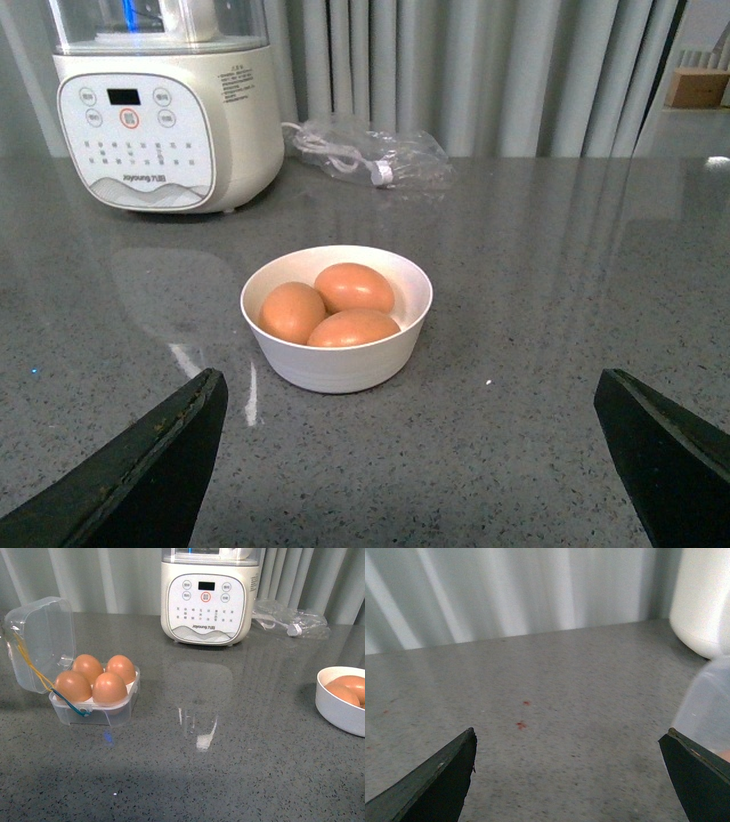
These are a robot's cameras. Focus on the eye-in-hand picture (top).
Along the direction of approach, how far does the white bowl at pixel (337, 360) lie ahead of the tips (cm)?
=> 11.1 cm.
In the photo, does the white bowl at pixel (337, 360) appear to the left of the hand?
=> Yep.
